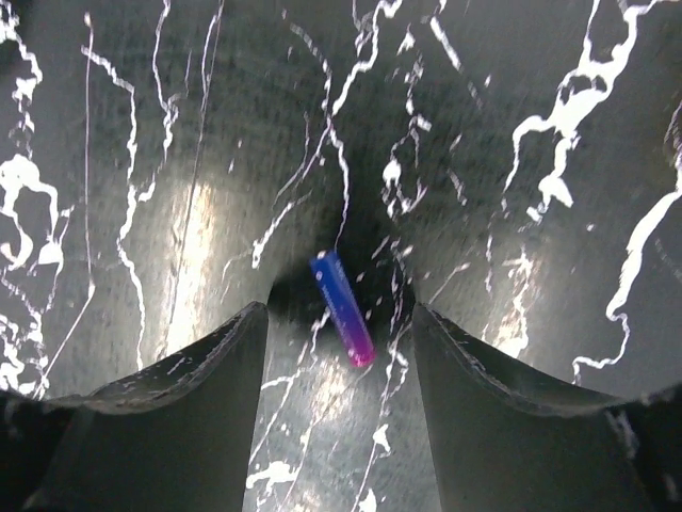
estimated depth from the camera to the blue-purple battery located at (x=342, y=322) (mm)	151
